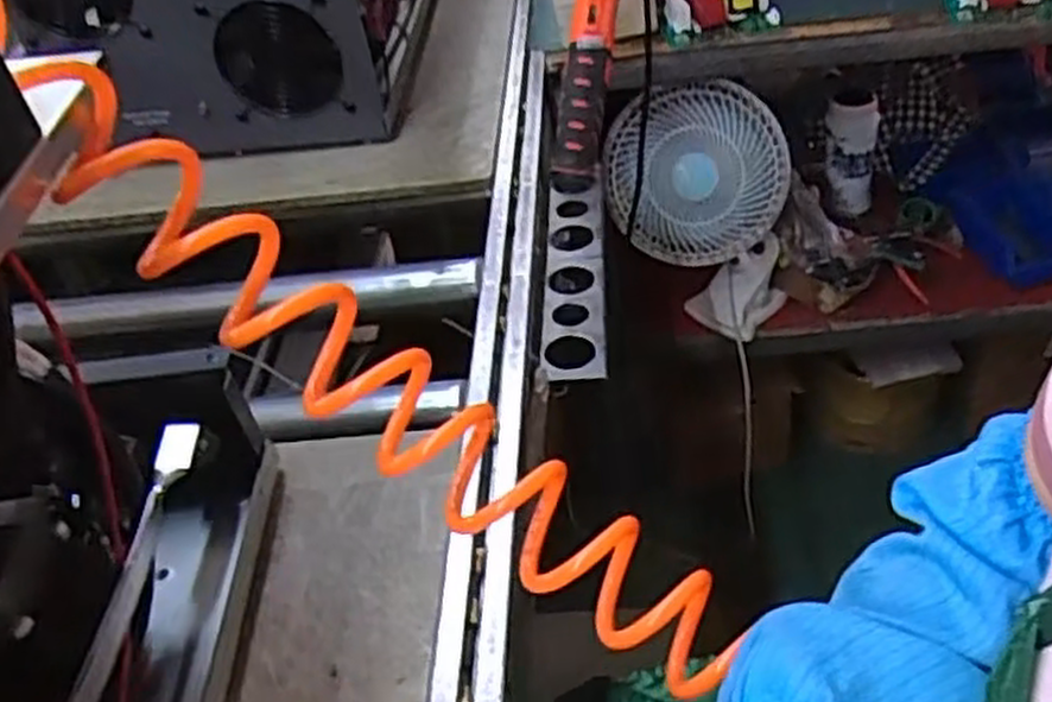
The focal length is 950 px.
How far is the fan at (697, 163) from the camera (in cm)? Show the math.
Edges: (604, 171), (792, 171)
Physical size ~ 22.2 cm
Size in pixels = 792 - 604 = 188 px
Depth = focal length * physical size / size in pixels = 950 * 22.2 / 188 = 112.2 cm
